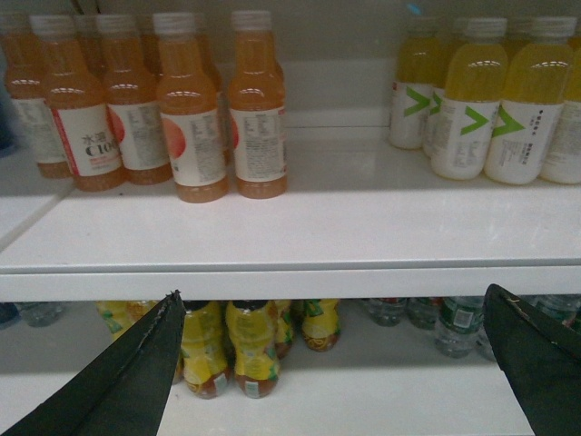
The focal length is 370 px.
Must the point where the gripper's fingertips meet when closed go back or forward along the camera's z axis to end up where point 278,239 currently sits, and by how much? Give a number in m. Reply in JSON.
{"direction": "forward", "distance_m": 0.265}

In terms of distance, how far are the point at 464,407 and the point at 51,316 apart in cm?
70.8

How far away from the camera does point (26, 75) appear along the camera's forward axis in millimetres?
434

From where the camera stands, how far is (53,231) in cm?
38.4

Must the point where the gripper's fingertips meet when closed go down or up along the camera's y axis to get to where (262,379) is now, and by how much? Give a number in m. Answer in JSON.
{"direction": "down", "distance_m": 0.189}

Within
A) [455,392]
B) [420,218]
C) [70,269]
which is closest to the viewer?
[70,269]

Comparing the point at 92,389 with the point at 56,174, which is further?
the point at 56,174

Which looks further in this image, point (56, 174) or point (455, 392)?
point (455, 392)

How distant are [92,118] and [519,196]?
0.51 m

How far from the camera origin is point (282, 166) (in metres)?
0.43

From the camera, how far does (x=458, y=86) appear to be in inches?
16.42

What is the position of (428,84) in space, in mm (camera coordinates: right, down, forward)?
(181, -201, 506)

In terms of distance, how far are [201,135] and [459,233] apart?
0.29 m

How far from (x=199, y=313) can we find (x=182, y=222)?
0.412 feet

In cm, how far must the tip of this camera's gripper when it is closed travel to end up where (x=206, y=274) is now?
24.8

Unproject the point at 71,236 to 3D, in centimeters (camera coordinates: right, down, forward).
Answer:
(-23.4, 0.9, 37.5)

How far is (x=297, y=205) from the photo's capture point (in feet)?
1.39

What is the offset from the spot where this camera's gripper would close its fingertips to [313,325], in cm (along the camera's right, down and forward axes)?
(1.6, 13.0, 47.2)

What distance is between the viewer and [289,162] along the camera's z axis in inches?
21.11

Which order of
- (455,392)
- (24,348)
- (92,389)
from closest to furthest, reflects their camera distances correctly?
(92,389)
(455,392)
(24,348)

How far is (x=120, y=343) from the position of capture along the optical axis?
0.253 ft

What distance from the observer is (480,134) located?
0.43 m

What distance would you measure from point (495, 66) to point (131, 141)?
43.0cm

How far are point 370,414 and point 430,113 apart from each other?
1.430 ft

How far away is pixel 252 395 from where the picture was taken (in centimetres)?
52.5

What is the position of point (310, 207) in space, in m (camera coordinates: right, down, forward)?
(0.014, -0.023, 0.418)

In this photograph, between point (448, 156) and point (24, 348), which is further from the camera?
point (24, 348)
